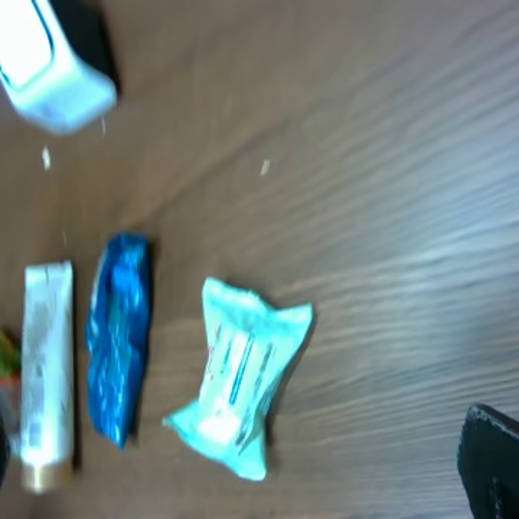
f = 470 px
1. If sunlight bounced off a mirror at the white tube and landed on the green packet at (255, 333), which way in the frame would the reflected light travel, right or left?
Right.
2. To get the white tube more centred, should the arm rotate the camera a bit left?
Yes.
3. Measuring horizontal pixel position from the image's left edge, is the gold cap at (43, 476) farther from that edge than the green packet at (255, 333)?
No.
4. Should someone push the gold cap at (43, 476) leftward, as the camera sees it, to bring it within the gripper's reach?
No.
